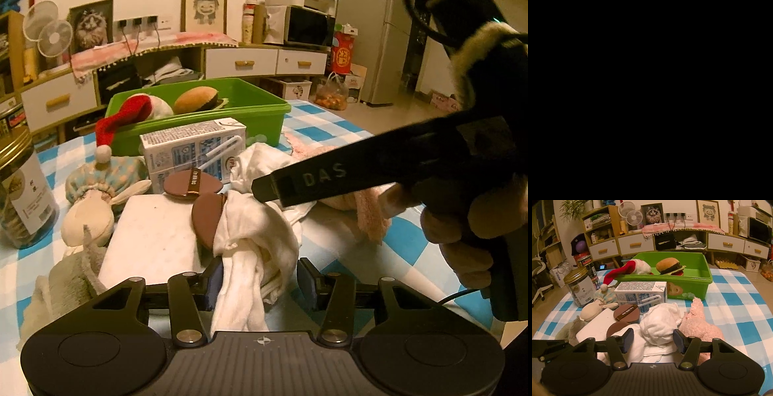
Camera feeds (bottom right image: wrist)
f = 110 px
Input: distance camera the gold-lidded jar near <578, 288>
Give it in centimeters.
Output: Maybe 27.3 cm.
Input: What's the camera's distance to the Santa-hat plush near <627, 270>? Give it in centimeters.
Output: Close to 27.5 cm.
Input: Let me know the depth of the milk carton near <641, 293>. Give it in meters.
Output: Estimated at 0.216 m.
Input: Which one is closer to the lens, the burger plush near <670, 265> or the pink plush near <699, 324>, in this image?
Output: The pink plush is nearer the lens.
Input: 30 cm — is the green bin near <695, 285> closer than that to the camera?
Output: yes
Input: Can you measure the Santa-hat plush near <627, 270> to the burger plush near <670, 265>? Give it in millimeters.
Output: Looks like 111 mm.
